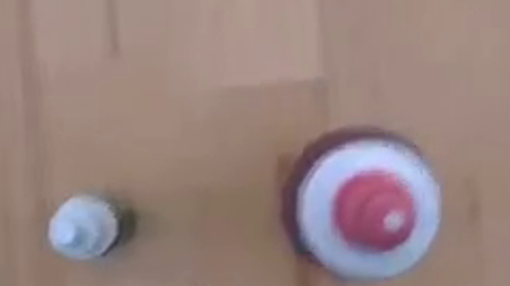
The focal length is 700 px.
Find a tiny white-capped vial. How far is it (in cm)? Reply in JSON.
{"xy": [82, 227], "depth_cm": 19.3}
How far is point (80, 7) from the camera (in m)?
0.227
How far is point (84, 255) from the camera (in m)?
0.200
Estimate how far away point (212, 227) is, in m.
0.230
